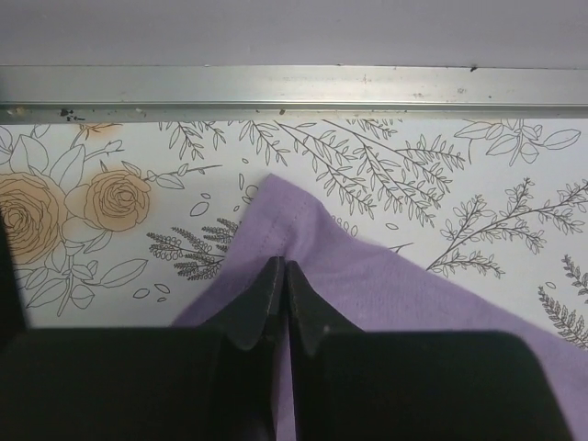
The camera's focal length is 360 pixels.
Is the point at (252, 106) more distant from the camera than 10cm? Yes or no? yes
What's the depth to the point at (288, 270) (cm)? Roughly 12.8cm.
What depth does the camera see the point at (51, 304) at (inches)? Around 5.7in.
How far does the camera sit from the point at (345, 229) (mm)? The point at (345, 229) sits about 158mm away.
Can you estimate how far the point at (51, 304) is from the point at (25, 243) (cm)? Around 2.8cm, point to point.
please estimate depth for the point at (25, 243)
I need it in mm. Around 146mm.
